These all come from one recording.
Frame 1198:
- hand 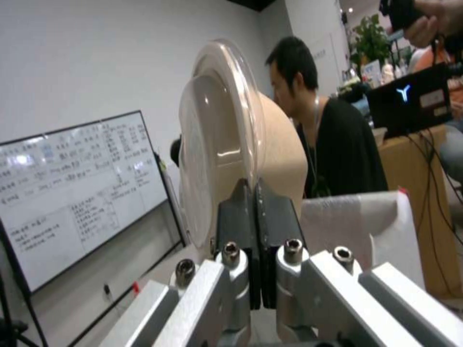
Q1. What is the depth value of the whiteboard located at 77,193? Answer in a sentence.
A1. The depth is 2.12 m.

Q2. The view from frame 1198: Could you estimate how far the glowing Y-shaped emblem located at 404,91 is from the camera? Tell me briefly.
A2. Depth: 1.28 m.

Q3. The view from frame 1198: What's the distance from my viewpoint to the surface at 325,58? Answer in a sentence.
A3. That's 4.93 m.

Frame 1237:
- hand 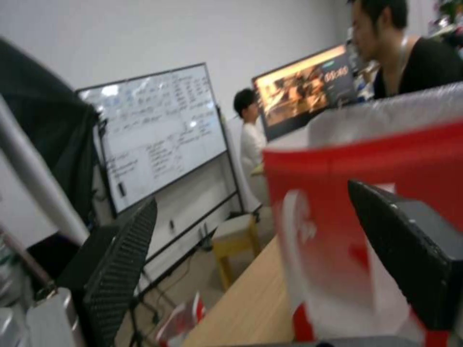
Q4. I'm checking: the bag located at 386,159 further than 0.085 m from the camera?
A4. yes

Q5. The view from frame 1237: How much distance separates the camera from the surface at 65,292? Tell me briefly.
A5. Depth: 0.07 m.

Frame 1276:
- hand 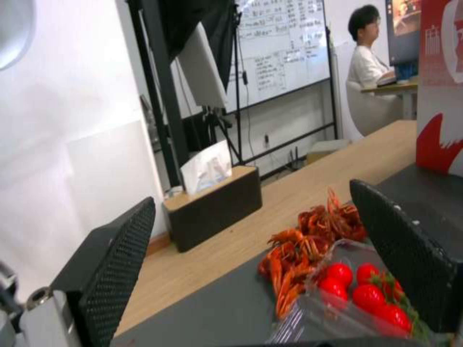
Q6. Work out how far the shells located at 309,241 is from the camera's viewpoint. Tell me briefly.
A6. Close to 0.37 m.

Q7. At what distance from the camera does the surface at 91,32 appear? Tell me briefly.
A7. Estimated at 0.48 m.

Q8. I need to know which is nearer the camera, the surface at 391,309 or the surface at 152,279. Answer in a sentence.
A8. The surface at 391,309 is nearer.

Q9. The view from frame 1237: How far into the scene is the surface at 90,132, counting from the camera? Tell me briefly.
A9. Roughly 1.04 m from the viewpoint.

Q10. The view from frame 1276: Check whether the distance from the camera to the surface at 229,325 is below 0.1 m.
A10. no

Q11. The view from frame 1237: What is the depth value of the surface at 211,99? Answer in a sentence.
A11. It's roughly 2.99 m from the lens.

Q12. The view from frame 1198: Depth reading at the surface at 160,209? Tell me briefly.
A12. Maybe 3.07 m.

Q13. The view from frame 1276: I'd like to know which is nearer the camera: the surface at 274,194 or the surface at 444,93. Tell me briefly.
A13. Should be the surface at 444,93.

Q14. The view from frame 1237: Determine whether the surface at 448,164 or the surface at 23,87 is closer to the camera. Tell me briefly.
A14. Going with the surface at 448,164.

